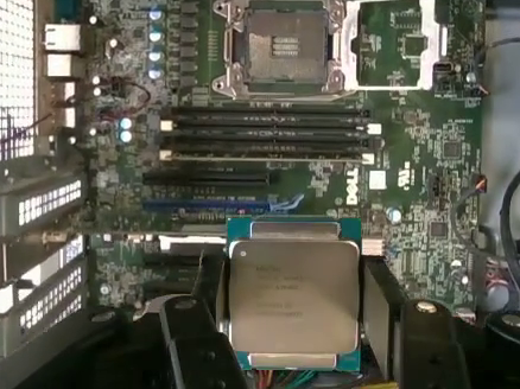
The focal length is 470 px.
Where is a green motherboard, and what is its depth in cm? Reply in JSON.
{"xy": [278, 63], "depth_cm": 33.4}
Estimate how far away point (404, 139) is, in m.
0.339
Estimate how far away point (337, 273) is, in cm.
15.4
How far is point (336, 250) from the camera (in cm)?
15.4
